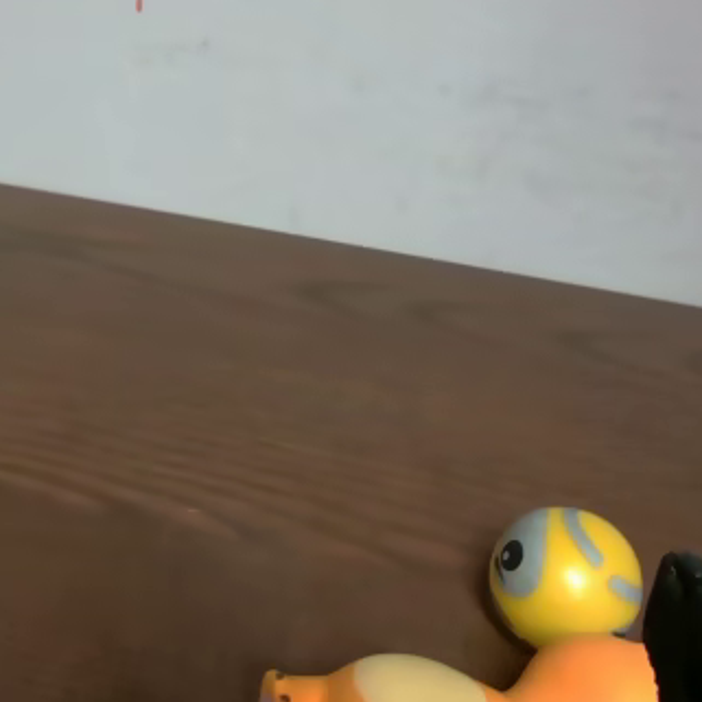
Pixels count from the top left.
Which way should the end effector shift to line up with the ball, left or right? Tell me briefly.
Confirmed: right.
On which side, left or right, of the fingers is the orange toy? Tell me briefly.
Right, I think.
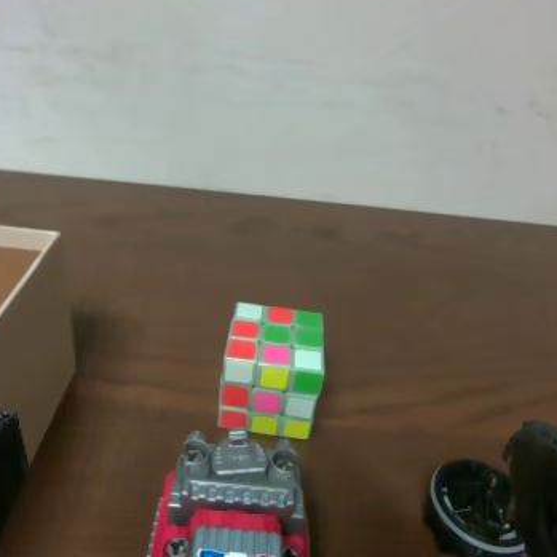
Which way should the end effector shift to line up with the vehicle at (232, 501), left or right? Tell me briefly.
Confirmed: left.
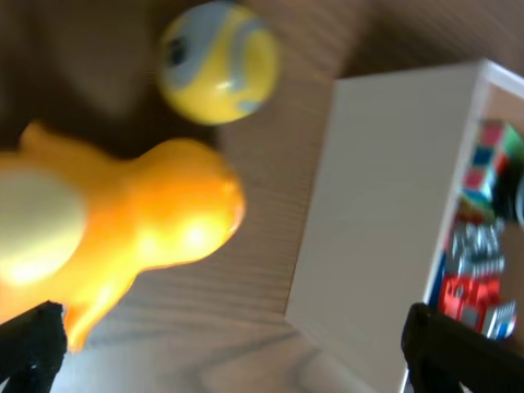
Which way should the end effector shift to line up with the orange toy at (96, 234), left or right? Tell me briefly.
Confirmed: left.
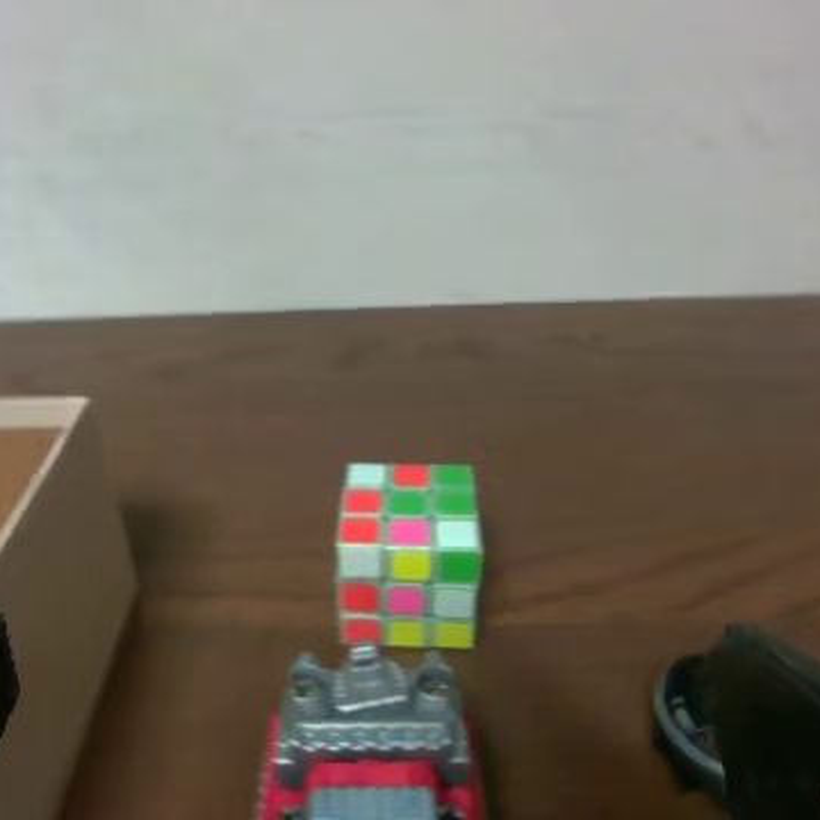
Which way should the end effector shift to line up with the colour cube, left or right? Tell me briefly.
Confirmed: right.
